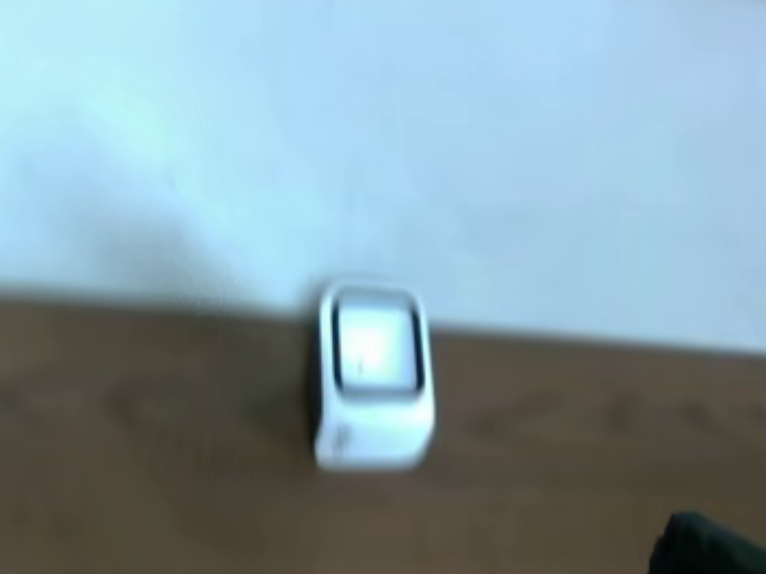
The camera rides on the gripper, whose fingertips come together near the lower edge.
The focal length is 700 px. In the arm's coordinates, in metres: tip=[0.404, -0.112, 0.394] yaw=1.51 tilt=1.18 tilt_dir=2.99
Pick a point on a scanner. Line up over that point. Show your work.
Scanner: pixel (372, 372)
Going straight down, the gripper lands: below the image
Offset right in the image ≈ 0.119 m
Offset up in the image ≈ 0.270 m
Image right, in the arm's axes = (cos(yaw), sin(yaw)) = (cos(1.51), sin(1.51)) = (0.061, 0.998)
Image up, in the arm's axes = (-sin(yaw), cos(yaw)) = (-0.998, 0.061)
Move = offset right · image right + offset up · image up = 0.119 · (0.061, 0.998) + 0.270 · (-0.998, 0.061) = (-0.262, 0.135) m
Target = tip + move = (0.404, -0.112) + (-0.262, 0.135) = (0.142, 0.023) m
Distance to move = √((-0.262)² + 0.135²) = 0.295 m
Lined up before the move (within 0.02 m)? 0.295 ≥ 0.02, so no
